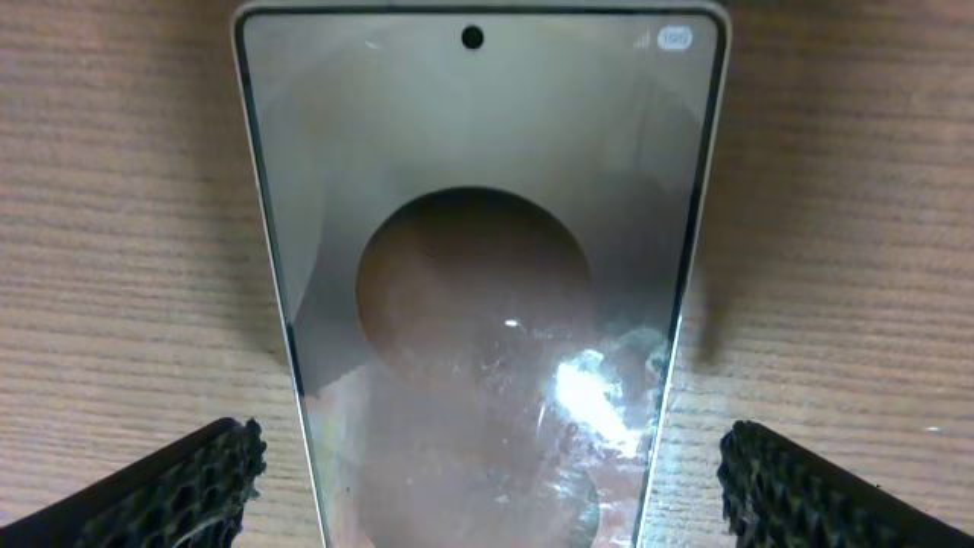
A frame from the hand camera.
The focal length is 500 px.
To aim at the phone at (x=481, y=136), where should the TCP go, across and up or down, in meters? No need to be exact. Left: 0.00 m, up: 0.06 m.
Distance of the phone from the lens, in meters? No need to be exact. 0.09 m.
